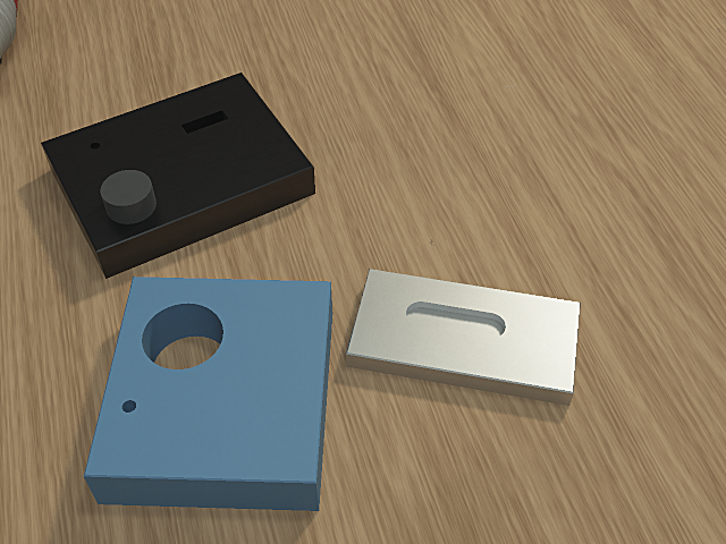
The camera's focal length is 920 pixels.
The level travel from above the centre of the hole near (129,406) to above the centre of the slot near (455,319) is 4.8 inches.
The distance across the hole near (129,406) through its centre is 0.2 inches.
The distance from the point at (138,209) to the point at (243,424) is 4.2 inches.
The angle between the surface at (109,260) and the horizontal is 90°.
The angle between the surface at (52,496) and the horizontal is 0°.
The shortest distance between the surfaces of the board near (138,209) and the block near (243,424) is 0.9 inches.
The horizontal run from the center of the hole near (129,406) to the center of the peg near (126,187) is 3.8 inches.
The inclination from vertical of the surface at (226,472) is 90°.
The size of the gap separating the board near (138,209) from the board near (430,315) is 2.1 inches.
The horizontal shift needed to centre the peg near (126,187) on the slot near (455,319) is 5.5 inches.
